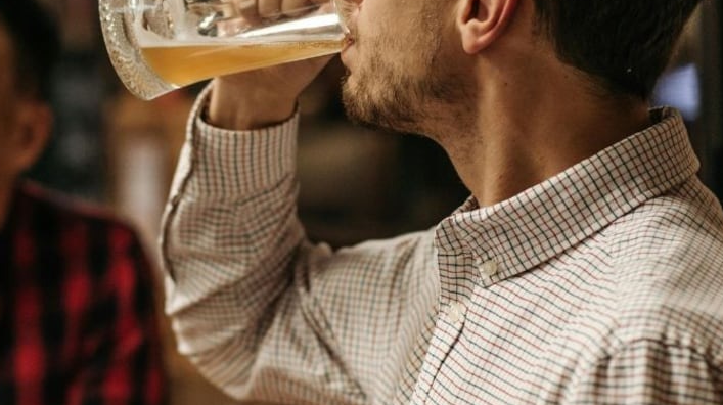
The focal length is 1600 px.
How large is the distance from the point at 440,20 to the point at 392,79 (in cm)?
6

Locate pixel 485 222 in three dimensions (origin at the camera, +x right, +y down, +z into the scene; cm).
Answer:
(10, 2, 125)

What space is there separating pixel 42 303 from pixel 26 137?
247 mm

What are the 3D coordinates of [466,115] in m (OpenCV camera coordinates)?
(0.08, -0.07, 1.27)

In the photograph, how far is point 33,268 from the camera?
2.22 m

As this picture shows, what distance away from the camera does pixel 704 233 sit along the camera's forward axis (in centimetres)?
118

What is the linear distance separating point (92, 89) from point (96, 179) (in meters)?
0.24

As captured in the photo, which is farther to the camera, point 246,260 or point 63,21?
point 63,21

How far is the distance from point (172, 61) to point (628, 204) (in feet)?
1.51

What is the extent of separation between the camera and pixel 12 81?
88.4 inches

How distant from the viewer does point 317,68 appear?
5.05 ft

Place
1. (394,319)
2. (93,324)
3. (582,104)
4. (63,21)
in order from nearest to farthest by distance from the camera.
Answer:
(582,104) → (394,319) → (93,324) → (63,21)

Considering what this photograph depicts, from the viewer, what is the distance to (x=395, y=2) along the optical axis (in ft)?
4.15

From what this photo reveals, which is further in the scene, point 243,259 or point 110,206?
point 110,206

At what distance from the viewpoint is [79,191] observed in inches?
172

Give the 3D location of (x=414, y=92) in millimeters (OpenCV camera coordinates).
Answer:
(42, -87, 1269)

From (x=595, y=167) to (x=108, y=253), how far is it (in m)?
1.20

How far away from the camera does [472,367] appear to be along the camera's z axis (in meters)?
1.23

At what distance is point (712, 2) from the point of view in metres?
1.73

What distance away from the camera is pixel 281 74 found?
155 cm

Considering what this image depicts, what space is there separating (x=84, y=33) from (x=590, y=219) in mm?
3236

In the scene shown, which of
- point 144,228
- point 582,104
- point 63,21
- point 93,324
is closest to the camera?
point 582,104
